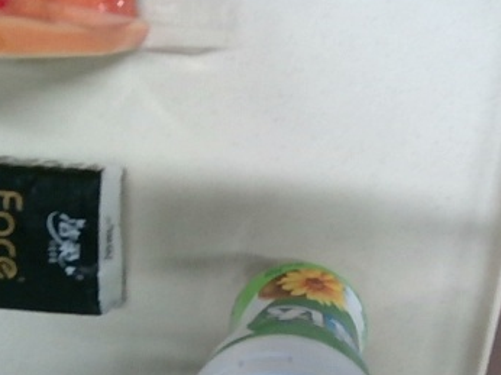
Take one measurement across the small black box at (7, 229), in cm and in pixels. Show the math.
True span ≈ 5.3 cm
Edges: (1, 308), (13, 159)
Span in pixels = √((13 - 1)² + (308 - 159)²) = 149 px
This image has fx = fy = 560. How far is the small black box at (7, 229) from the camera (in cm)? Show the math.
Depth = focal length · true span / span in pixels = 560 · 5.3 / 149 = 19.9 cm
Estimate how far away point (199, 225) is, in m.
0.22
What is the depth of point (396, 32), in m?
0.21
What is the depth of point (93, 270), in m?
0.19
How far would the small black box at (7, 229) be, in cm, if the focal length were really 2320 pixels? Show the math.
Depth = focal length · true span / span in pixels = 2320 · 5.3 / 149 = 82.5 cm
